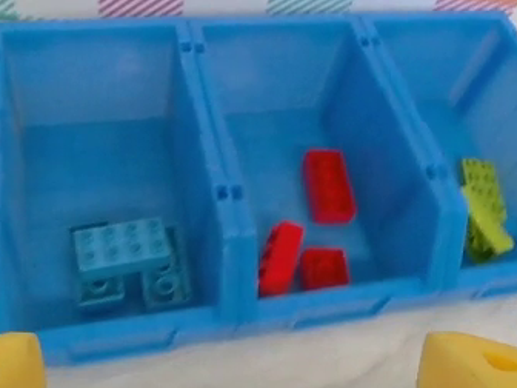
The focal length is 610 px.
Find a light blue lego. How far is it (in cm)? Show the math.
Pixel: (123, 248)
Edges: (76, 257), (168, 240)
Size in pixels = √((168 - 76)² + (257 - 240)²) = 94 px
Real size ≈ 6.4 cm
Distance from the camera = focal length × real size / size in pixels = 610 × 6.4 / 94 = 41.5 cm
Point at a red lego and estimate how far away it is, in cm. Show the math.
Pixel: (325, 176)
Edges: (320, 149), (336, 224)
Size in pixels = √((336 - 320)² + (224 - 149)²) = 77 px
Real size ≈ 6.8 cm
Distance from the camera = focal length × real size / size in pixels = 610 × 6.8 / 77 = 53.9 cm
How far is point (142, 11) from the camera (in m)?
0.640
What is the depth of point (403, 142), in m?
0.449
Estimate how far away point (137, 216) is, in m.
0.495
